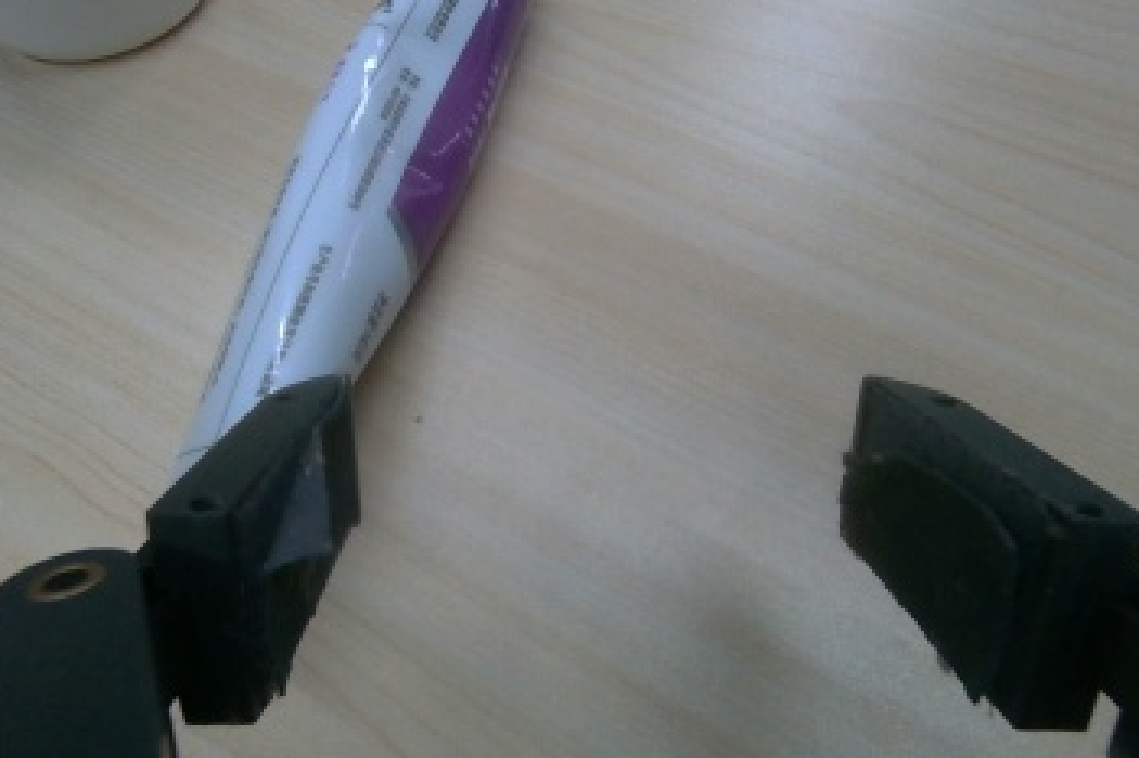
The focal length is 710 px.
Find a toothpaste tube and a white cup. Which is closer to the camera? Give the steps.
Toothpaste tube: pixel (375, 180), depth ~ 14.5 cm
White cup: pixel (69, 17), depth ~ 19.6 cm
Depths: 14.5 < 19.6
Answer: toothpaste tube
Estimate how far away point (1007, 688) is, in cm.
6.8
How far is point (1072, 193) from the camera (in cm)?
17.3
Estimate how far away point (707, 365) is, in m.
0.153
